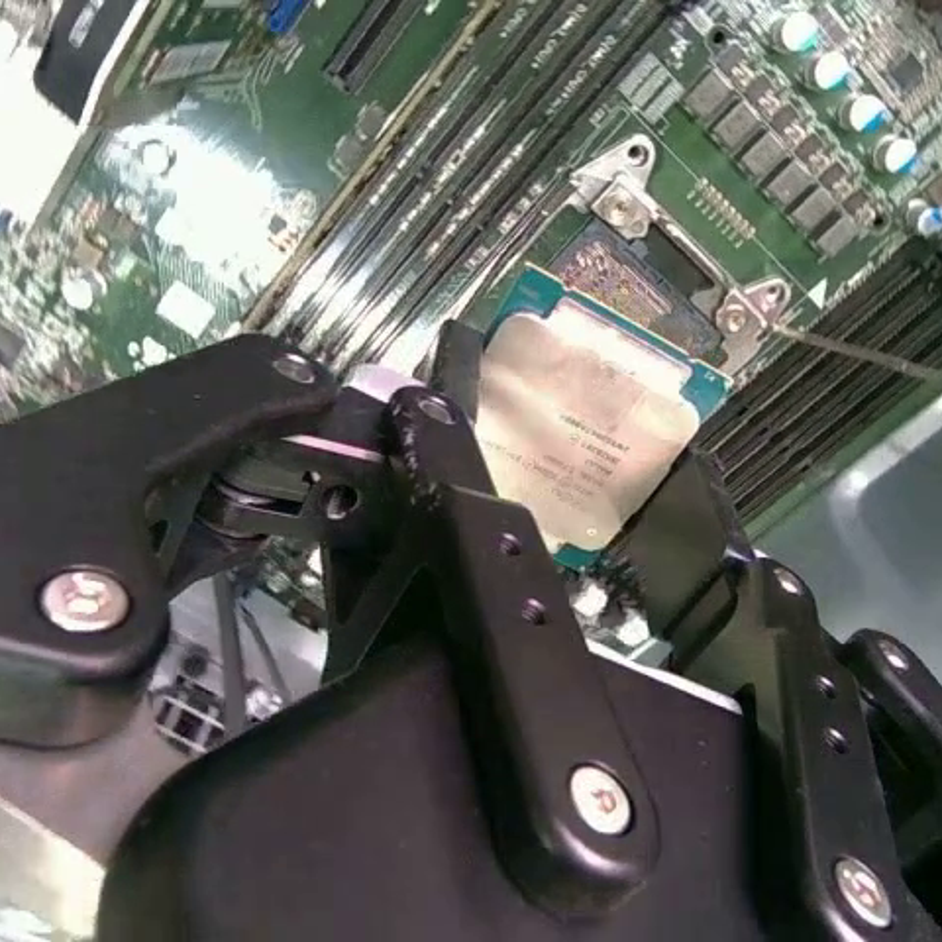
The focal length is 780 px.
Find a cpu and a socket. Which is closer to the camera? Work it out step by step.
Cpu: pixel (585, 436), depth ≈ 14.4 cm
Socket: pixel (652, 273), depth ≈ 21.5 cm
Depths: 14.4 < 21.5
Closer to the camera: cpu
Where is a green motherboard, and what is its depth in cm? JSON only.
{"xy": [189, 216], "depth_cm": 21.0}
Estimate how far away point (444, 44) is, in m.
0.19
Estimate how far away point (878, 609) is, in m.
0.21
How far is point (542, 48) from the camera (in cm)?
18.9
